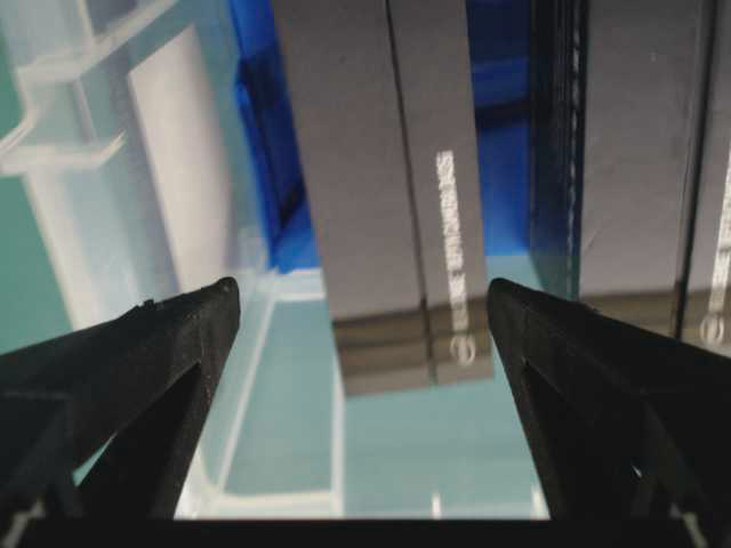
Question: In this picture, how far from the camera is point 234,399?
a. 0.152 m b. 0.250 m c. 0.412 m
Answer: b. 0.250 m

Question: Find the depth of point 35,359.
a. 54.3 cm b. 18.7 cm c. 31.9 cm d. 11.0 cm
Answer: d. 11.0 cm

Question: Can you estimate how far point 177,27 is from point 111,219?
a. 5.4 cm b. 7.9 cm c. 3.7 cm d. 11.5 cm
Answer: b. 7.9 cm

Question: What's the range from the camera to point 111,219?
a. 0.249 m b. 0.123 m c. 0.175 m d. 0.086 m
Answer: c. 0.175 m

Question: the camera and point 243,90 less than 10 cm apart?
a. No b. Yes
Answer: a. No

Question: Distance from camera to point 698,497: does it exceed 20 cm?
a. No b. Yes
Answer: a. No

